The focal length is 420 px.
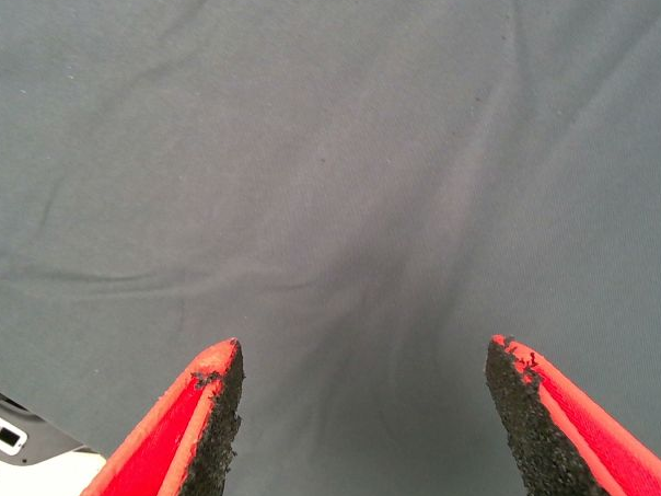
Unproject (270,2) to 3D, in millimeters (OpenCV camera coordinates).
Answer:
(-25, -103, 178)

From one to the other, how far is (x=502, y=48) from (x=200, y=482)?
19.5 cm

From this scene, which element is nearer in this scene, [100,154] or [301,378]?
[100,154]

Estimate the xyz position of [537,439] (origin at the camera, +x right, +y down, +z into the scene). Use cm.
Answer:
(3.7, 3.5, 7.5)

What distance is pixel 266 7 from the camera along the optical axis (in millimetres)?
178

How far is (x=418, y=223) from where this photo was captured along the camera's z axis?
0.642ft

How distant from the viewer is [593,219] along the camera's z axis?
197 millimetres

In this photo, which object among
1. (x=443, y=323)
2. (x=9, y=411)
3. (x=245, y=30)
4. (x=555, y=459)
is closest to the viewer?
(x=555, y=459)

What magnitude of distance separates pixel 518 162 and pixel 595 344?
0.100 meters

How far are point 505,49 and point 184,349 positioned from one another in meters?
0.201

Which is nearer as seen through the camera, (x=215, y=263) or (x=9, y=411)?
(x=215, y=263)

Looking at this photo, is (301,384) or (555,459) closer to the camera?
(555,459)

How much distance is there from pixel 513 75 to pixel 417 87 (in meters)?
0.043

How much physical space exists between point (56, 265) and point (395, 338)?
0.539ft

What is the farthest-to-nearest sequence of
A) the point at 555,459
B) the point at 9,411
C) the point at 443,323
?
the point at 9,411, the point at 443,323, the point at 555,459

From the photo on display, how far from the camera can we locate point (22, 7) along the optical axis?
0.176 metres

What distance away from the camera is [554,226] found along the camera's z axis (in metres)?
0.197

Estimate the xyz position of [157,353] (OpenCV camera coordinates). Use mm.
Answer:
(-85, 51, 203)

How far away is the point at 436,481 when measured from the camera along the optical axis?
0.717 ft

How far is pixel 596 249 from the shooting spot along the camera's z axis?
200 mm

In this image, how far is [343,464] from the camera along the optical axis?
216 mm

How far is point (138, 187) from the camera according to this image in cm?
18.9

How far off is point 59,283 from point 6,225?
35mm
